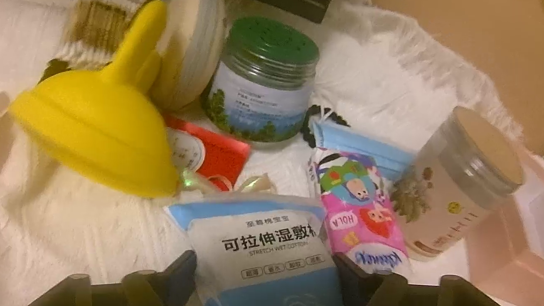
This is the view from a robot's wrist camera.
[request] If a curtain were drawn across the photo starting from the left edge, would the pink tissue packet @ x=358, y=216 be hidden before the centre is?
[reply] no
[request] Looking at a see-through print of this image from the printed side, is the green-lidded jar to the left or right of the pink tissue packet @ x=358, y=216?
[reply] left
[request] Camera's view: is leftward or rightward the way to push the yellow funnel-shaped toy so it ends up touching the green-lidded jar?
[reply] rightward
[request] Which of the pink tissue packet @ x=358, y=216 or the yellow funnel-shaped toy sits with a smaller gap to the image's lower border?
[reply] the pink tissue packet
